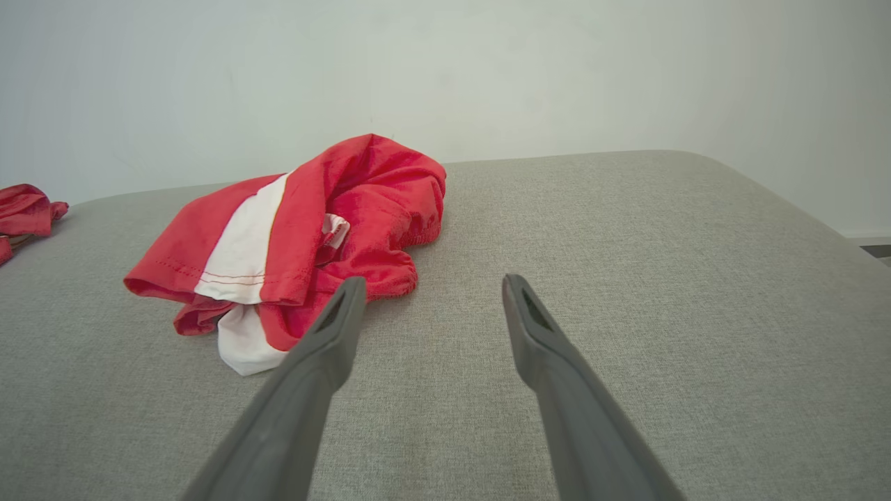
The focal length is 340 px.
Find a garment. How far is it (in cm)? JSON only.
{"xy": [258, 249], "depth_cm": 21.8}
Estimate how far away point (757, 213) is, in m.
0.314
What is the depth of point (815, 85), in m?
0.536
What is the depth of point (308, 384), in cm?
7.3
